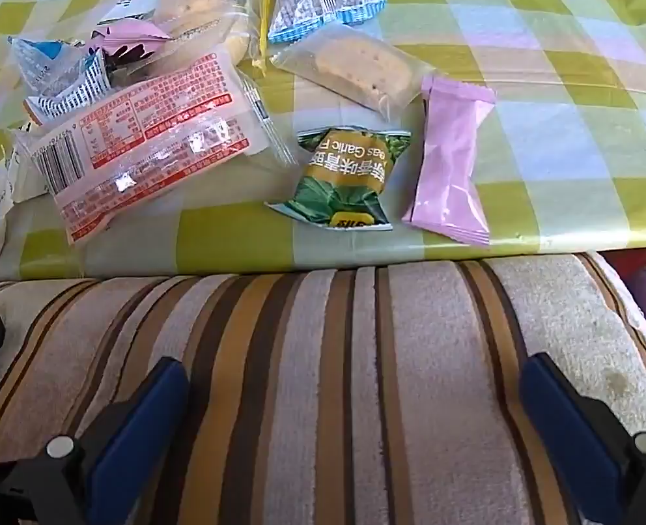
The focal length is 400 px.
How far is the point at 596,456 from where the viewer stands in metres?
0.06

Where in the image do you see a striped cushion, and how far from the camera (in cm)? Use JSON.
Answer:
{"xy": [357, 407], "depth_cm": 9.8}

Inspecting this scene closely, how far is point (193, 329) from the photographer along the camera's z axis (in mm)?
127

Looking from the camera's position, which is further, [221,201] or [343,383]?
[221,201]

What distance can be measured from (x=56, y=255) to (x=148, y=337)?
0.373ft

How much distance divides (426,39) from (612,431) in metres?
0.24

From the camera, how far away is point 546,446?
0.261ft

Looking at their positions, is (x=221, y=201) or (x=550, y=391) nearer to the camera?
(x=550, y=391)

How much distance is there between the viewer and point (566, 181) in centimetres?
17.4

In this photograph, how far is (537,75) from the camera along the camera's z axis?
8.12 inches

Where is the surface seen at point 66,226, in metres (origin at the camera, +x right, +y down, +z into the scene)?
(-0.115, -0.015, 0.152)

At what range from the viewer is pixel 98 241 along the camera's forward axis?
18.7 centimetres

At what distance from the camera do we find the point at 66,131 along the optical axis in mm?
141

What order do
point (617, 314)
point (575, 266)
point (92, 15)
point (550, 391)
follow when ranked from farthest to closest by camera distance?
1. point (92, 15)
2. point (575, 266)
3. point (617, 314)
4. point (550, 391)

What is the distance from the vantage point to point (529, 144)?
185 millimetres

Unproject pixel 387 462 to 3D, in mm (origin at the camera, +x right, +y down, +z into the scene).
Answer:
(14, 47, 85)

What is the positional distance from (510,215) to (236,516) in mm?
162

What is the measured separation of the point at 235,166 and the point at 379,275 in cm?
9.5
